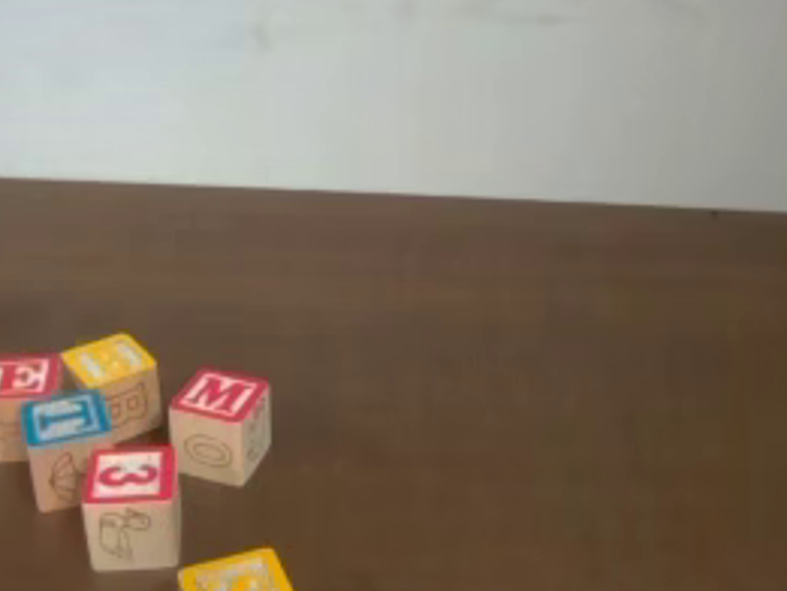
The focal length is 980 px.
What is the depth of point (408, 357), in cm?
46.1
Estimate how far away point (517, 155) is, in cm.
61.6
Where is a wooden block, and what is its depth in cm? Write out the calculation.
Position in the image: (224, 402)
Edge pixels: (210, 478), (231, 374)
Apparent size = √((231 - 210)² + (478 - 374)²) = 106 px
Physical size ≈ 4.1 cm
Distance = focal length × physical size / apparent size = 980 × 4.1 / 106 = 37.9 cm
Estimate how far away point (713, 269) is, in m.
0.548
